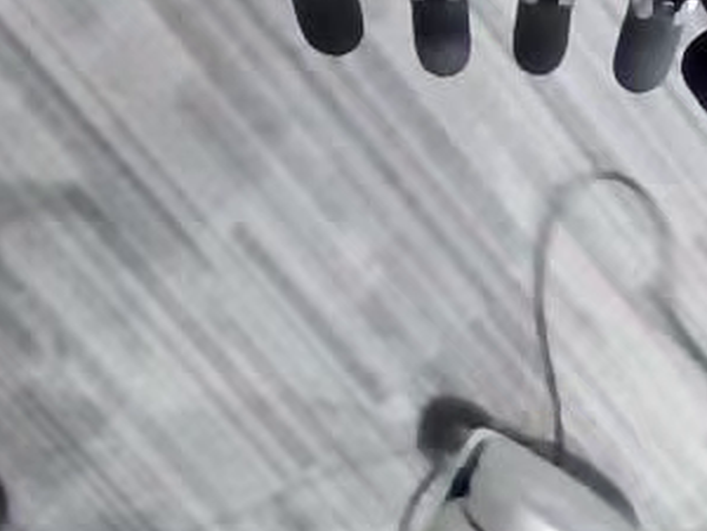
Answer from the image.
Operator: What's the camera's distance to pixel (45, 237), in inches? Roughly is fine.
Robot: 23
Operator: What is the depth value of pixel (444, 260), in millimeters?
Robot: 583
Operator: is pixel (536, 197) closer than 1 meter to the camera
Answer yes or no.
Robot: yes
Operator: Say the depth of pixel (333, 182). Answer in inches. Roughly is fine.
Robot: 23
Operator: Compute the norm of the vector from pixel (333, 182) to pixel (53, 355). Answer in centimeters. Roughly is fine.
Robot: 23
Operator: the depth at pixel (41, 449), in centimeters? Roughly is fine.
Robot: 58
